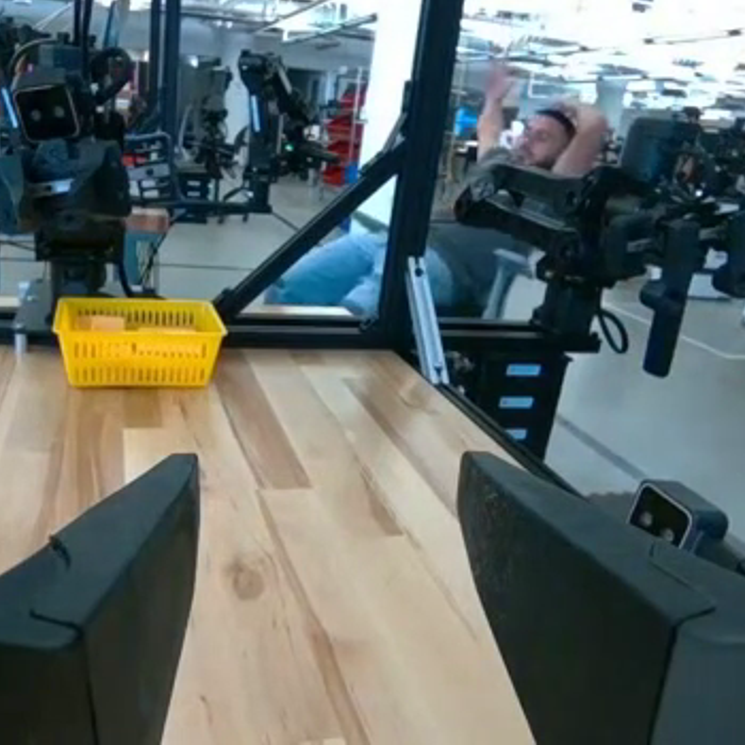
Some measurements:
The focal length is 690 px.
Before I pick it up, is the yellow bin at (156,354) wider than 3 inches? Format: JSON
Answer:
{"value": true}
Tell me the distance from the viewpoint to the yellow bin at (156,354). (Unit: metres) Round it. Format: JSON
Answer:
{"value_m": 0.63}
